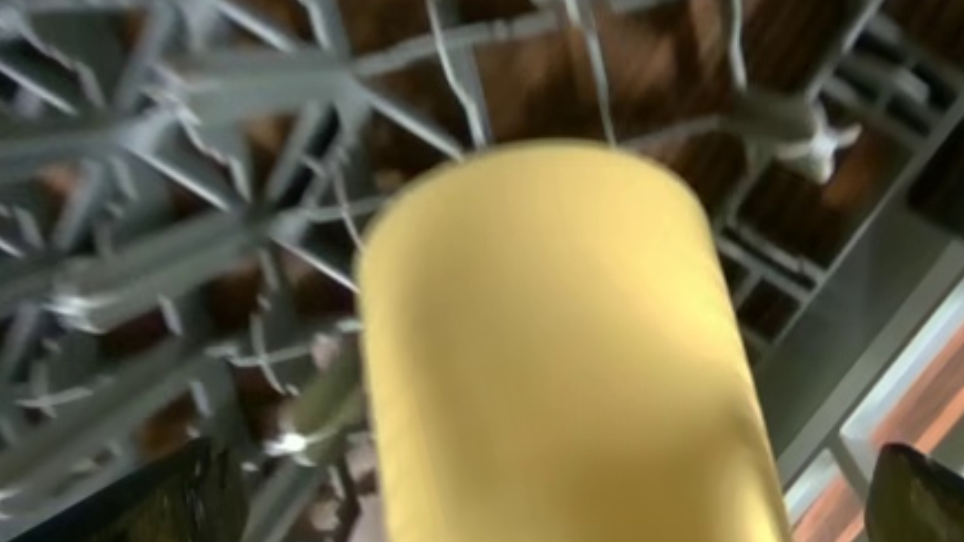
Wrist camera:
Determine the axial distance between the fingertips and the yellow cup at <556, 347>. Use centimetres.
about 1.7 centimetres

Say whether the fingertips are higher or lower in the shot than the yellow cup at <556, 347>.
lower

